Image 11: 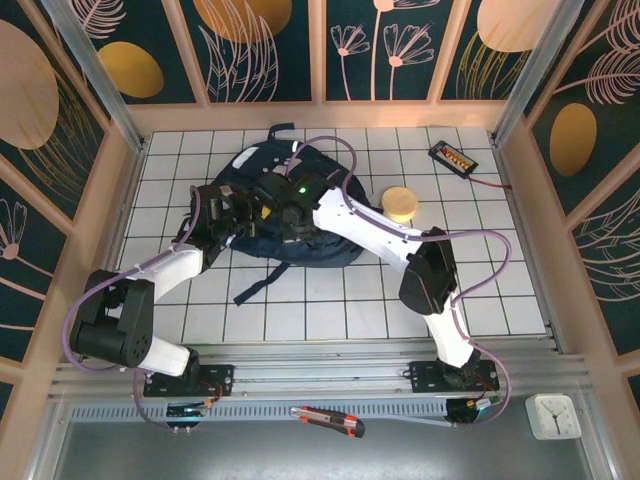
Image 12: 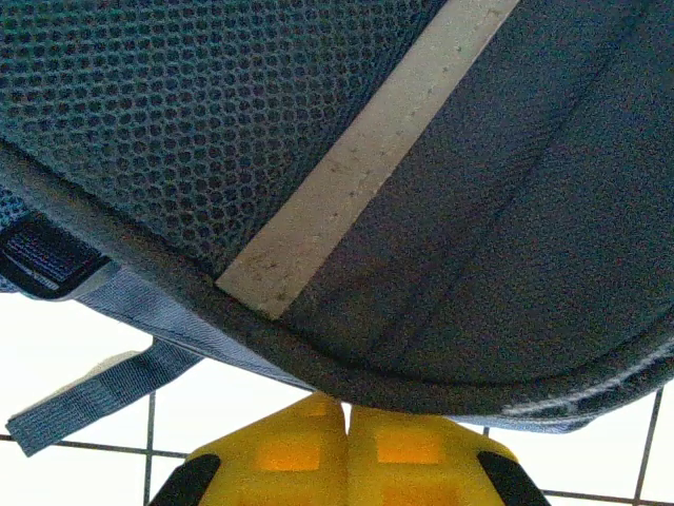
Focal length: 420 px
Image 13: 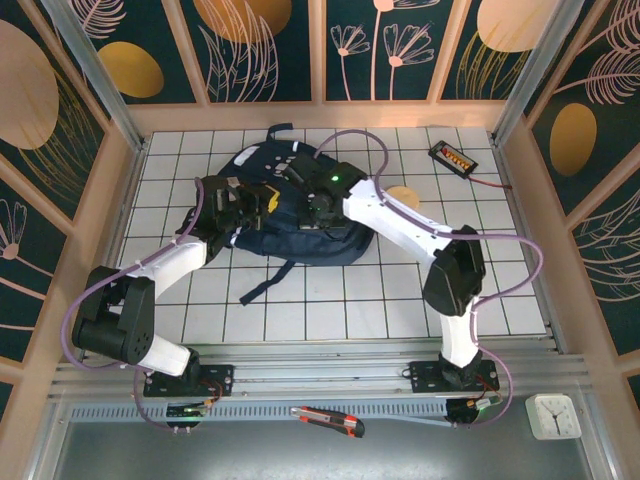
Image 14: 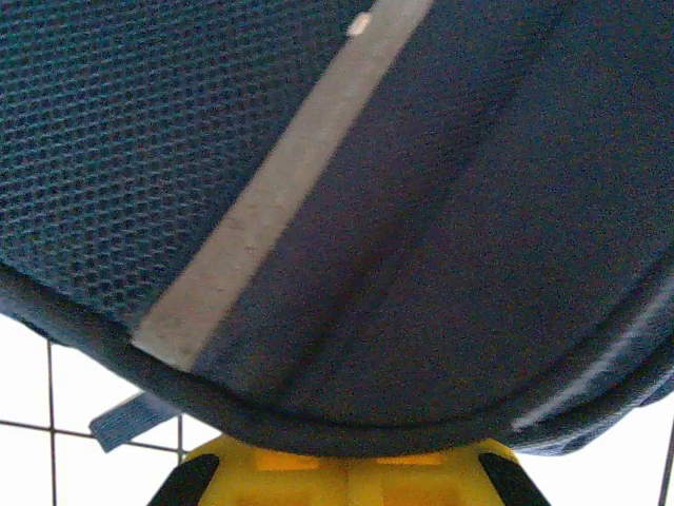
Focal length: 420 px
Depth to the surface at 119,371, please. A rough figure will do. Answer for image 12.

0.24 metres.

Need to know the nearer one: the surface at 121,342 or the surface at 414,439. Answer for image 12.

The surface at 414,439.

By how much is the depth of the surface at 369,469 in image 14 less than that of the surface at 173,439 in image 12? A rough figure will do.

0.19 metres.

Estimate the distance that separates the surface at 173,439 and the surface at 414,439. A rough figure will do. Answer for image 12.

0.22 metres.

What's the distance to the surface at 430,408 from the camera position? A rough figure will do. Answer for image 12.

0.07 metres.

